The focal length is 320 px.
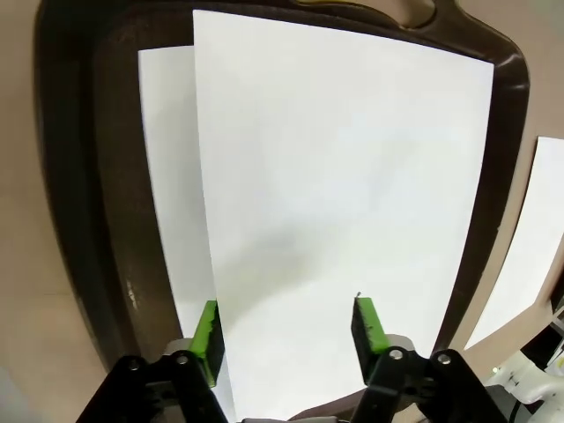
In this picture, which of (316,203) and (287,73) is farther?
(316,203)

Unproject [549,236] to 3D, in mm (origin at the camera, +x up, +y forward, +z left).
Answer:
(-34, 341, -392)

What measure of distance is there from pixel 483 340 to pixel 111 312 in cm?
48.1

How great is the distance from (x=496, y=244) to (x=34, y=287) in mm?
393

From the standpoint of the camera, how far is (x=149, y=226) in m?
0.15

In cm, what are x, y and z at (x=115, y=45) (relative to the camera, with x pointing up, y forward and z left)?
(7.2, 11.0, 7.0)

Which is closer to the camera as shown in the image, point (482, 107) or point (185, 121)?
point (185, 121)

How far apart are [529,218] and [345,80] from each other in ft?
0.99

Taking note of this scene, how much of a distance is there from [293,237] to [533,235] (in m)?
0.34

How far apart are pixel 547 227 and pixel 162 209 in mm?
462

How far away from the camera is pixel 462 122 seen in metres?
0.19

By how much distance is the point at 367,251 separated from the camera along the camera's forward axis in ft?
0.67

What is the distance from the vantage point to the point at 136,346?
0.18 metres

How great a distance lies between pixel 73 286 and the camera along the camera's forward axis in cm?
12.4

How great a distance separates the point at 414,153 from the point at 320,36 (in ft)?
0.31

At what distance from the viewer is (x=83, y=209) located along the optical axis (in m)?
0.13

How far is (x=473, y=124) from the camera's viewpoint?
0.627 ft

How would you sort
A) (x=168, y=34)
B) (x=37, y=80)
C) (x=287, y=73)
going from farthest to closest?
(x=287, y=73) > (x=168, y=34) > (x=37, y=80)

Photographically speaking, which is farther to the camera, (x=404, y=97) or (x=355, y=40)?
(x=404, y=97)

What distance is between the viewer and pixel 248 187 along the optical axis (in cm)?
15.8

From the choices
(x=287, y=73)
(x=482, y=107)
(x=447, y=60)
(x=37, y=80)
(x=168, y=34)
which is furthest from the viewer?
(x=482, y=107)

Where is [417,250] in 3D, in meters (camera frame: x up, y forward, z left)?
(-0.028, 0.220, -0.102)

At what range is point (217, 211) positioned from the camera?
0.16 meters
